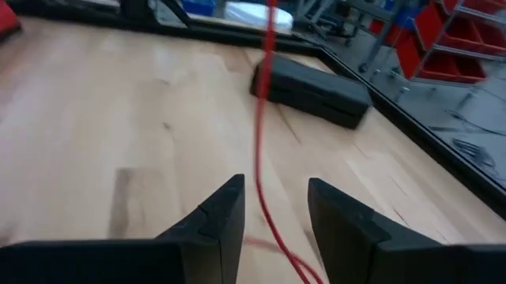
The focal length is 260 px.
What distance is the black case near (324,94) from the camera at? 0.321 m
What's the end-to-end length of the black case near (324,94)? 0.124 m
